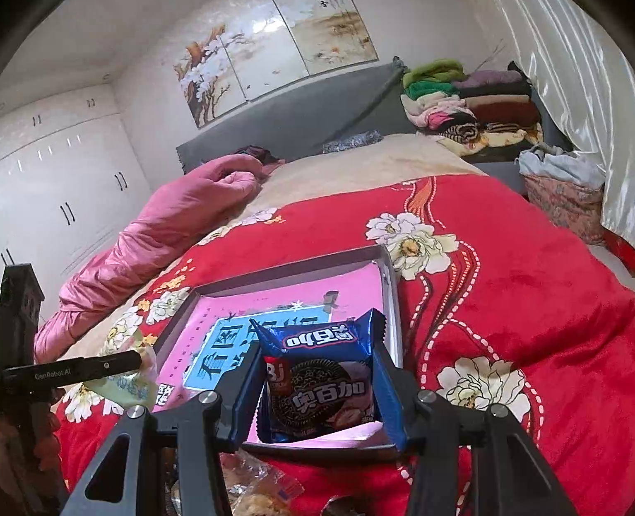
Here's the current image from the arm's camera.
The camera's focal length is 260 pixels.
Prompt: What is the distance between pixel <107, 208> and the blue cookie pack at <321, 377>, measured point to point? I need it in mm. A rough figure will do. Tell me briefly.
Response: It's about 2880mm.

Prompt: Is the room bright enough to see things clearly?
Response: Yes, it's brightly and evenly lit.

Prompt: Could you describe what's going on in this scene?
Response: A black gripper is holding a packaged snack over a shallow tray on a bed with a red floral cover. Folded fabrics are stacked near the headboard, and a pink blanket lies along one side. White cabinets and a set of wall art panels are in the background.

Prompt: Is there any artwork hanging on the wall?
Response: Yes, above the headboard.

